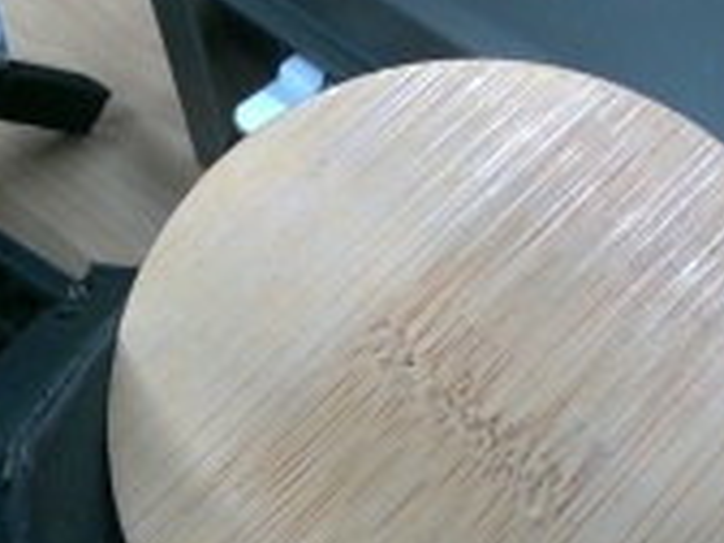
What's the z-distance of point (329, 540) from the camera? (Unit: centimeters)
About 7.7cm from the camera.
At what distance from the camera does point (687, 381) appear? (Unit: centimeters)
Looks like 7.9cm.
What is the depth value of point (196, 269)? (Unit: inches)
It's roughly 3.2in from the lens.
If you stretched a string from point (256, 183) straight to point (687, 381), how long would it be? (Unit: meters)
It comes to 0.041m.
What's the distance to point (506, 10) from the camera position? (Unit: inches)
It's 8.5in away.
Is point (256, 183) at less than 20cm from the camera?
Yes.
